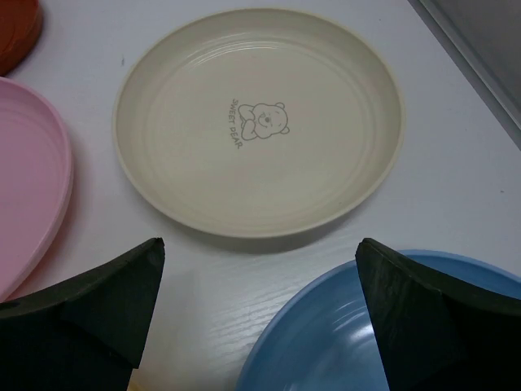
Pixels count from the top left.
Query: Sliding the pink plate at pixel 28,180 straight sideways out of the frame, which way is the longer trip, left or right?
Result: right
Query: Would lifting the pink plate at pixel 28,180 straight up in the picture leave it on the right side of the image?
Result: no
